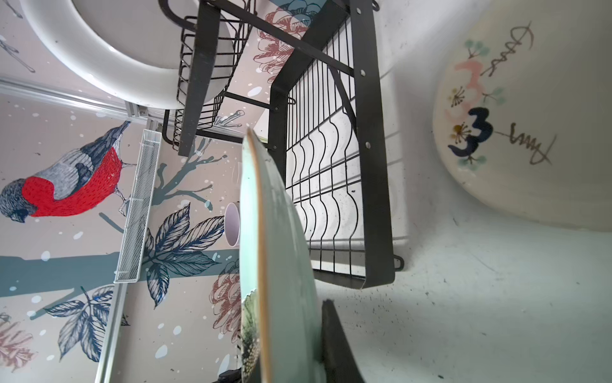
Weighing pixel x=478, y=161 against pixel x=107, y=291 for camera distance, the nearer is pixel x=478, y=161.
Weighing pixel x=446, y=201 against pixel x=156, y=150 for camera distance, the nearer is pixel x=446, y=201.
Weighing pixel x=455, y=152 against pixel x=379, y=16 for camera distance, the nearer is pixel x=455, y=152.
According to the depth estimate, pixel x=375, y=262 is 23.0 cm from the camera.
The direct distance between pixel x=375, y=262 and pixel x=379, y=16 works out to 35.0 cm.
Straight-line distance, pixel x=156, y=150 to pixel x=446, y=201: 83.5 cm.
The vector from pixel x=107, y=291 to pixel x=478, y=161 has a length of 92.4 cm.
